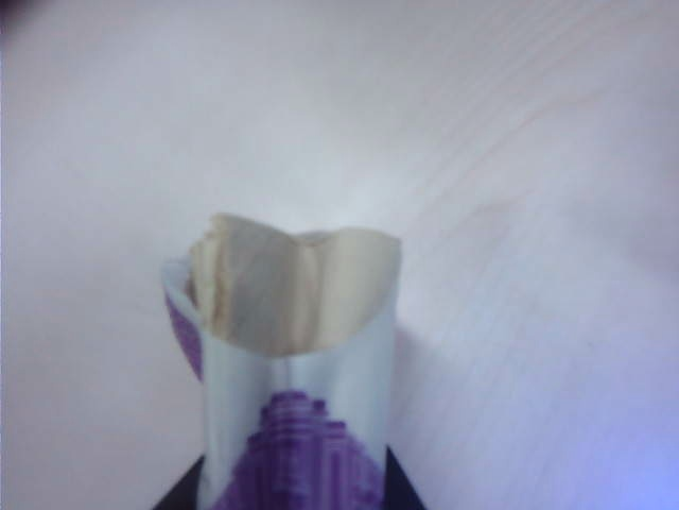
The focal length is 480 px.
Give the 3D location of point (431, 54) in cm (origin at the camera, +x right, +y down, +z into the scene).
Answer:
(2.9, -7.1, 17.1)

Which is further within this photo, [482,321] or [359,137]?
[359,137]

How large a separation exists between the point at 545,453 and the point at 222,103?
155mm

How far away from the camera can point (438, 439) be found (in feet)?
0.43

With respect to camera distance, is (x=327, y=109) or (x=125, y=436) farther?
(x=327, y=109)

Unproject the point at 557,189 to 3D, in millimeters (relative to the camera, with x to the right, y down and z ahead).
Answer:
(64, -20, 148)

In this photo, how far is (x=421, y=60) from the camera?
0.561ft

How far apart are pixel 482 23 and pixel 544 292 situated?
3.90 inches

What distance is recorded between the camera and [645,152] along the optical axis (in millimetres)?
147

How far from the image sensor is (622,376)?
129 millimetres

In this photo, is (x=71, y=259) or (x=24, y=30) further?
(x=24, y=30)

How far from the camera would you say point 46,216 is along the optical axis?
0.17m

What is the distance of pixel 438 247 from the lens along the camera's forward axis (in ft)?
0.49

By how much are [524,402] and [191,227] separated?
11.7 centimetres

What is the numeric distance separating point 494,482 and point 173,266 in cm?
11.7

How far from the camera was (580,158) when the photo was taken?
0.493 ft

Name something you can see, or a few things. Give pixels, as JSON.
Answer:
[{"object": "cream tissue", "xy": [281, 292]}]

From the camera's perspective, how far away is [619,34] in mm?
162
